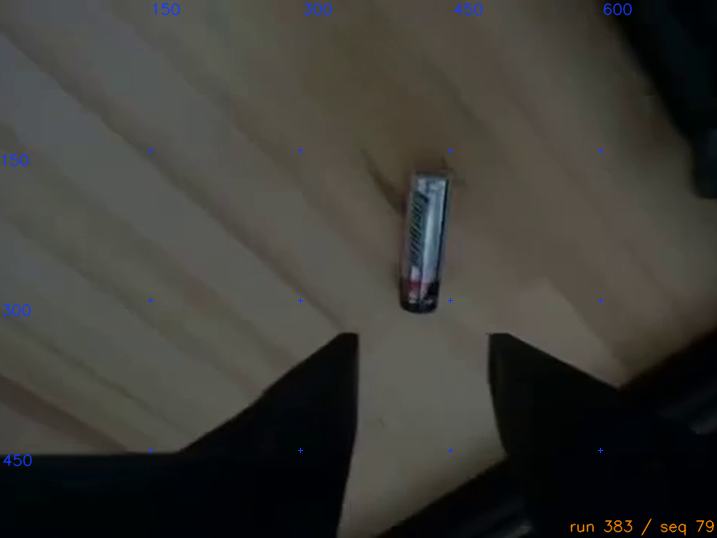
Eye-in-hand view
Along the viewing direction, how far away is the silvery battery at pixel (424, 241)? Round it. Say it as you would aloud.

Seventeen centimetres.

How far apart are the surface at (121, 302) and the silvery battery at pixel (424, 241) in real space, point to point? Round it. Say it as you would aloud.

Twelve centimetres.

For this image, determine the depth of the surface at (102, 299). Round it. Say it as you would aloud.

Eighteen centimetres.

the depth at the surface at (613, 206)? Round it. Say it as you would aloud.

Seventeen centimetres.

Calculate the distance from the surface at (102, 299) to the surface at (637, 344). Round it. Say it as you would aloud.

Twenty-one centimetres.

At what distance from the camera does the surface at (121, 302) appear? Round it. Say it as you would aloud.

Nineteen centimetres.

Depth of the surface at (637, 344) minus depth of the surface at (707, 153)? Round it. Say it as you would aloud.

Six centimetres.

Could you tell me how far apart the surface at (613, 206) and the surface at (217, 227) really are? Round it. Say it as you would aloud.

Fourteen centimetres.

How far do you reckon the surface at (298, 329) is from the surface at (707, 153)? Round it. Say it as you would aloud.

Fifteen centimetres.

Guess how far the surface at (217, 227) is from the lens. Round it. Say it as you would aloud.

Seventeen centimetres.

